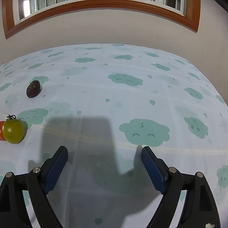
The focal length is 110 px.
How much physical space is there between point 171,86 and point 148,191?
22.2 centimetres

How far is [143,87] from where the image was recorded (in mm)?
206

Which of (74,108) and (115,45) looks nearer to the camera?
(74,108)

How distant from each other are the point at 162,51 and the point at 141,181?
0.564m

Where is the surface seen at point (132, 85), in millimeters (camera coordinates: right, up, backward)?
(38, 54, -204)

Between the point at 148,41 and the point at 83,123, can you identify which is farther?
the point at 148,41

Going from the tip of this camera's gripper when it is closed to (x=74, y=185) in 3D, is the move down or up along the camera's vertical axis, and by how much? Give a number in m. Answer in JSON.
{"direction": "down", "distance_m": 0.032}

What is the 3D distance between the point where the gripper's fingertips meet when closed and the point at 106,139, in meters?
0.013

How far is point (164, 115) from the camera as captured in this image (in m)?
0.161

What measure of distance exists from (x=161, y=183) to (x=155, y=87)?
7.49 inches

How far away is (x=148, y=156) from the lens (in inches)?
3.69

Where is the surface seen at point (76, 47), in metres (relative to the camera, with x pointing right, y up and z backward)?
(-0.159, 0.300, -0.392)

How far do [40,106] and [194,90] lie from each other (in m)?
0.365

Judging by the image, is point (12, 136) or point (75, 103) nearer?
point (12, 136)

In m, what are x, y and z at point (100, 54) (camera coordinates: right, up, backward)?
(-0.041, 0.200, -0.319)

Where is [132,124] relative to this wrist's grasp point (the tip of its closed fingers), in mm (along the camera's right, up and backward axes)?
(36, 29, -19)

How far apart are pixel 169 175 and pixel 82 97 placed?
0.531 feet

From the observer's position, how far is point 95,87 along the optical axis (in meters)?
0.192

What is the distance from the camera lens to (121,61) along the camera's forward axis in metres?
0.284

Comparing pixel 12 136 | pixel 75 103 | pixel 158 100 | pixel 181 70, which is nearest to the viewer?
pixel 12 136

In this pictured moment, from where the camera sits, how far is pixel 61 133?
0.418ft

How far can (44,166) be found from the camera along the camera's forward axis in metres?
0.064

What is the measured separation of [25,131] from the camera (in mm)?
121

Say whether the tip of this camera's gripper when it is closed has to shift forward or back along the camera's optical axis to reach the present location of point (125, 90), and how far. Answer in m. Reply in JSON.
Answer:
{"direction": "forward", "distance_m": 0.065}

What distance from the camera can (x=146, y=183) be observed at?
95 mm

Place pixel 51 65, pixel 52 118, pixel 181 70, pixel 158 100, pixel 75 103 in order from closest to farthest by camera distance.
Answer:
pixel 52 118 → pixel 75 103 → pixel 158 100 → pixel 51 65 → pixel 181 70
